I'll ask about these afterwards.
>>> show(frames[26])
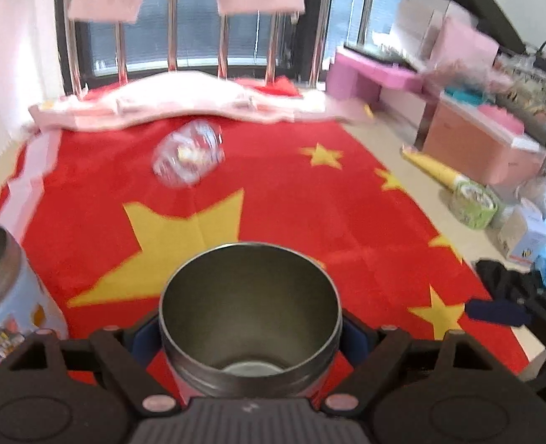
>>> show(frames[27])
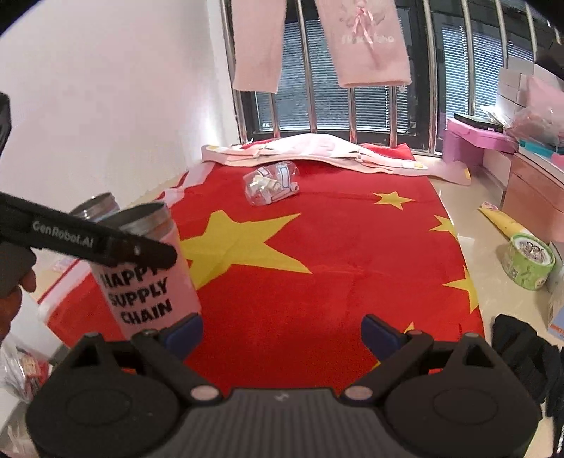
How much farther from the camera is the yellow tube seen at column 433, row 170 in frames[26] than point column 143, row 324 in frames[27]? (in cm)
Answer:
35.3 cm
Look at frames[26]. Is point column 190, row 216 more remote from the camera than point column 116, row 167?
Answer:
no
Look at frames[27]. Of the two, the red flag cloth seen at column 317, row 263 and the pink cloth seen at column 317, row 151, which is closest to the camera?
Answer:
the red flag cloth
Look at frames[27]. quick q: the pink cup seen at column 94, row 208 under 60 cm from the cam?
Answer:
yes
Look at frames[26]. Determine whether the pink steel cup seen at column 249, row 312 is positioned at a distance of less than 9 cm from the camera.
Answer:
no
